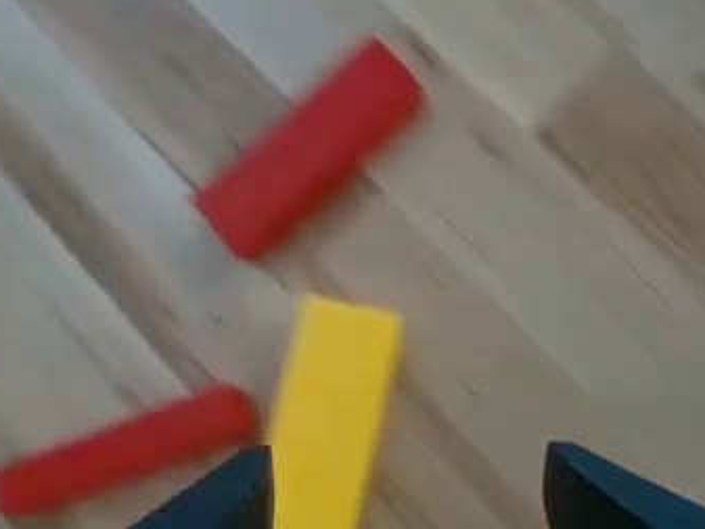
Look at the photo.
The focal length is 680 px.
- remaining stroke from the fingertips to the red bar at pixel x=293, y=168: 4.6 inches
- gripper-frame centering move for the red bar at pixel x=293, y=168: left: 1.1 inches, then up: 1.4 inches
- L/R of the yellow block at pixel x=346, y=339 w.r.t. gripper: left
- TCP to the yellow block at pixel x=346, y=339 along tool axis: 3.5 inches
